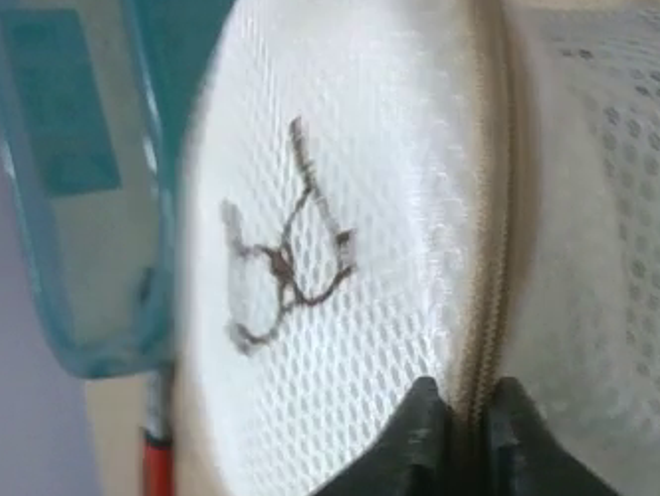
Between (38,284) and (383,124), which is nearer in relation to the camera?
(383,124)

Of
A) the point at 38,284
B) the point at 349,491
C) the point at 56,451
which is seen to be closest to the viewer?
the point at 349,491

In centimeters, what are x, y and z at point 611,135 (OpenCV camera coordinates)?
(5.2, -2.1, 15.4)

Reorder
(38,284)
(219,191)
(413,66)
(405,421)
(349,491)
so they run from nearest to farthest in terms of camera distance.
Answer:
(349,491) → (405,421) → (413,66) → (219,191) → (38,284)

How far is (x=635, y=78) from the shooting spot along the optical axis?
168 mm

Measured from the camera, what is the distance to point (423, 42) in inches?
5.66

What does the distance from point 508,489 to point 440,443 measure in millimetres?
16

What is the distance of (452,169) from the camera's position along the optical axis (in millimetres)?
134

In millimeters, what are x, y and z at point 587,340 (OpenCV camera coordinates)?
(43, 15, 137)

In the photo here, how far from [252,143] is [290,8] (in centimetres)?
3.2

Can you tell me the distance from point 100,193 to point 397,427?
19.33 inches

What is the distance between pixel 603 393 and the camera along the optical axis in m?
0.141

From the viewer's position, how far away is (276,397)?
191 mm

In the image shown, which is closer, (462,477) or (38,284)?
(462,477)

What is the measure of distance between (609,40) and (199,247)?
4.64 inches

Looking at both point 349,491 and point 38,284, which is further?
point 38,284

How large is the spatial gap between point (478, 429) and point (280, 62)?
0.335ft

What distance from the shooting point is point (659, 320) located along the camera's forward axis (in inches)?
5.86

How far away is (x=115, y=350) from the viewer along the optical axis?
1.641 ft

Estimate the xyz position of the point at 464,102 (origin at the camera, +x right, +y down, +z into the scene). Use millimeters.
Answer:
(21, -23, 135)

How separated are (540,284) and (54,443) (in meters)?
0.772

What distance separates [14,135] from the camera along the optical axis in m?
0.573

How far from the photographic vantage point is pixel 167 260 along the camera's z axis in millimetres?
583
